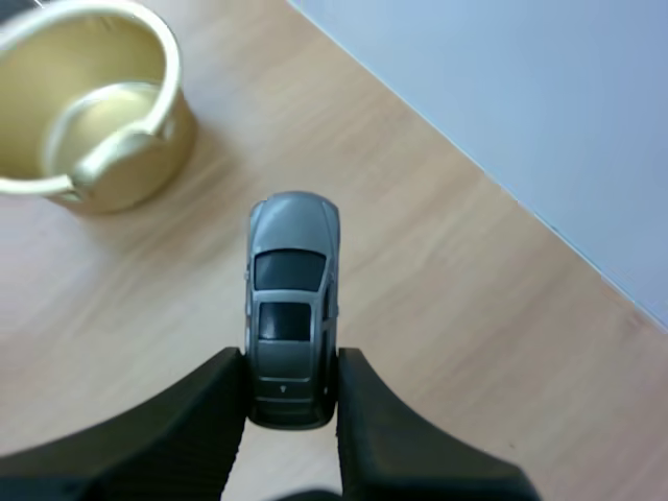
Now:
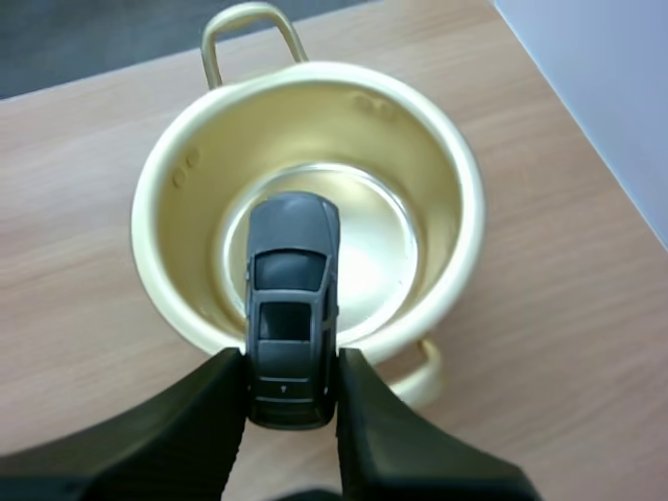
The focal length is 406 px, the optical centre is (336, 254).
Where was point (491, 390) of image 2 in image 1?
[257, 188]
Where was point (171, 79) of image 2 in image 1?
out of view
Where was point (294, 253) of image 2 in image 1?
moved
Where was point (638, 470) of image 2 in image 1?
[358, 198]
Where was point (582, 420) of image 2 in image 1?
[320, 183]
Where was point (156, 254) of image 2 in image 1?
out of view
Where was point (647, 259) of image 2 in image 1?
[349, 73]
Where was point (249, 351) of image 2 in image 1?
on the gripper
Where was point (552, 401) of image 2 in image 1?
[299, 179]
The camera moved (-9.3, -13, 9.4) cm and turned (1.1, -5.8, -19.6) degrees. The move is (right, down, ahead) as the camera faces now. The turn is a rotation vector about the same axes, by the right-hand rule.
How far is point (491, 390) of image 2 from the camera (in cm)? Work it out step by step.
Same point in image 1: (257, 188)
Lens distortion: small
Without the rotation = (257, 188) rotated by (-1.1, 5.8, 19.6) degrees = (323, 181)
Shift in y = 181 - 390 = -209 px
Pixels from centre = 181 - 254 = -73 px
Depth = (focal length * move down - pixels from centre * move ahead) / shift = (406 * (-13) - (-73) * 9.4) / (-209) = (-5278 - (-686.2)) / (-209) = -4591.8 / (-209) = 22.0 cm
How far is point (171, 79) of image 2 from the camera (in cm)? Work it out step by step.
Same point in image 1: out of view, so can't triangulate
Estimated depth ≈ 31.1 cm
